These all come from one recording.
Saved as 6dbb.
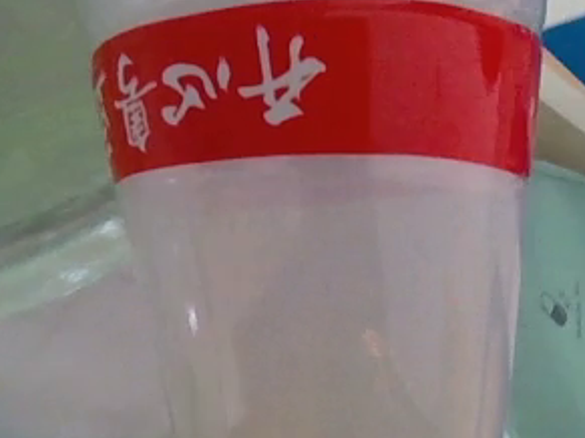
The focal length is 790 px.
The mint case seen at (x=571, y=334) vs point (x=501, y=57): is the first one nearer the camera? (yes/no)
no
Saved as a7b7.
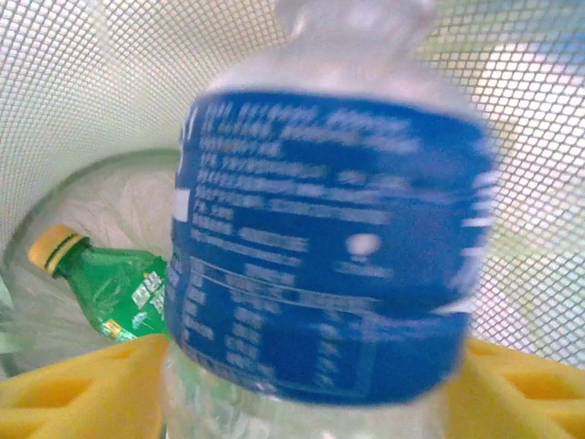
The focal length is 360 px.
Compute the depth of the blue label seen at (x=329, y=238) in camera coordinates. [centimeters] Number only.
6.2
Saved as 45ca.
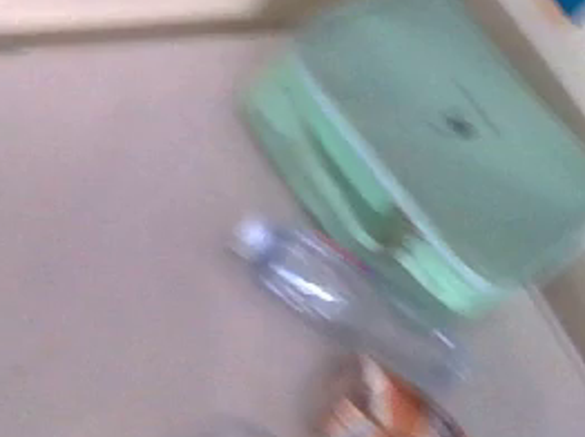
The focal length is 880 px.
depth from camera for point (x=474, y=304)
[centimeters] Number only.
65.5
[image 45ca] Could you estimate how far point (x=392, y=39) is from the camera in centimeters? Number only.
72.1
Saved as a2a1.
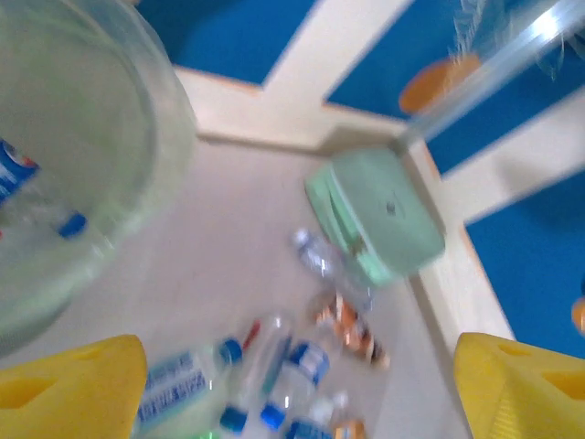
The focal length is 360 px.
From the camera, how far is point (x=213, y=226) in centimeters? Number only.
57.3
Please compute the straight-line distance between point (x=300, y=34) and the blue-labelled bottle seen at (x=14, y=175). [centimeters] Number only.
39.3
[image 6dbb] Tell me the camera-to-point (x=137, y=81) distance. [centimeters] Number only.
6.7
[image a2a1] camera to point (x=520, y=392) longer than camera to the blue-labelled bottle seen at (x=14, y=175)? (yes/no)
no
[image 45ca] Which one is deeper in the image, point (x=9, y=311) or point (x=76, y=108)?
point (x=76, y=108)
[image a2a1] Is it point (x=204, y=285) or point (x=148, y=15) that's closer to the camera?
point (x=148, y=15)
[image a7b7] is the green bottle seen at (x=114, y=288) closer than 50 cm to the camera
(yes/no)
yes
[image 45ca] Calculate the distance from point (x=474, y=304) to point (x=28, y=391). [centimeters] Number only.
32.1
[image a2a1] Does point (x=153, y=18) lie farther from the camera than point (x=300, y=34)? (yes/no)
no
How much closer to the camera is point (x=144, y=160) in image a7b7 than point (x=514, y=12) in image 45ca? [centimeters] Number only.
55.7
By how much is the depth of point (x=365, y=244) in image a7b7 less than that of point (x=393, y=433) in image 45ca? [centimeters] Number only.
50.5
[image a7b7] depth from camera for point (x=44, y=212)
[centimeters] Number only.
25.0
